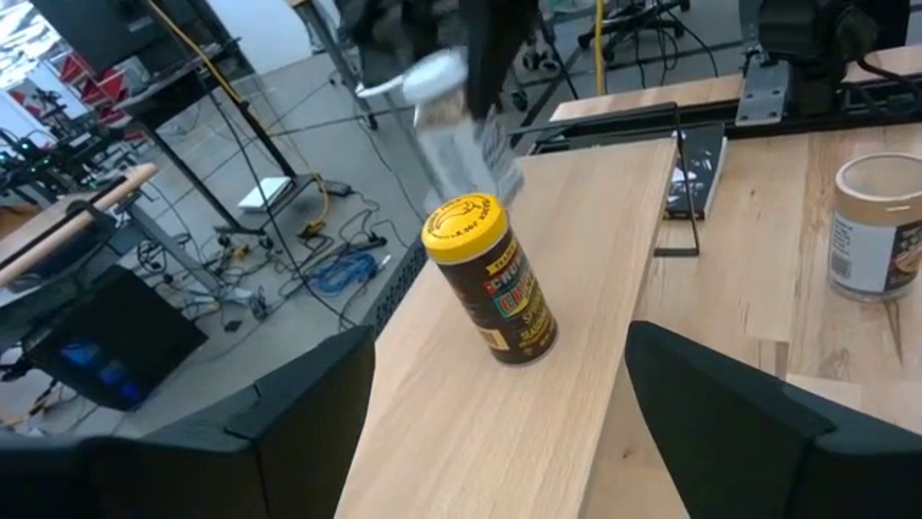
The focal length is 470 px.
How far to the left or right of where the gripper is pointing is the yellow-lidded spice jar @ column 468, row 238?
0.8 cm left.

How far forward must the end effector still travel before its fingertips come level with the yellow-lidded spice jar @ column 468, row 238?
13.7 cm in the pointing direction.

